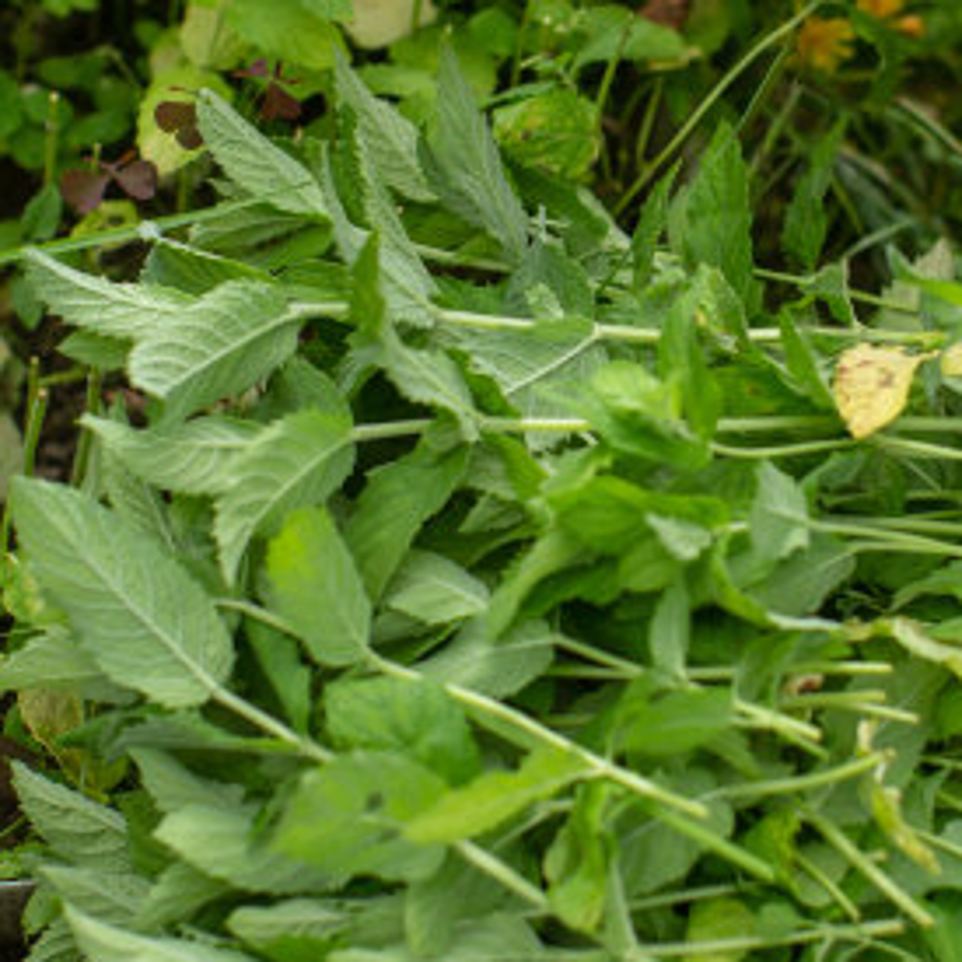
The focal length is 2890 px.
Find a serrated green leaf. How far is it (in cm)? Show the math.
Location: (124, 596)
Opposite edges: (15, 481), (215, 690)
Size in the image = √((215 − 15)² + (690 − 481)²) = 289 px
True size ≈ 8.1 cm
Depth = focal length × true size / size in the image = 2890 × 8.1 / 289 = 81.0 cm
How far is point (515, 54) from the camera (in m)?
1.025
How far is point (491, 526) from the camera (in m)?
0.847
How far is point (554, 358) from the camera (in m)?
0.856
